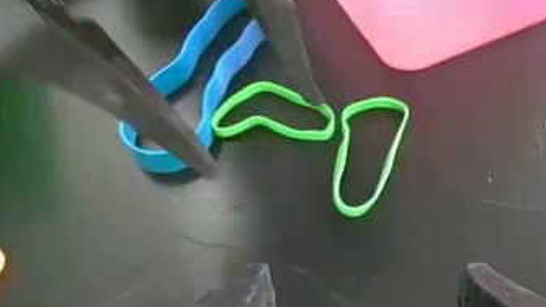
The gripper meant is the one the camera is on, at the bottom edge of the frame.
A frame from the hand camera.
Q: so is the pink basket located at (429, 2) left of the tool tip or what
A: No.
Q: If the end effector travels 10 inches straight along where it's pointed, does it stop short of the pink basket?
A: No.
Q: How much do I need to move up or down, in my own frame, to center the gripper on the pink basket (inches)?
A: 2.2 inches up in the wrist view.
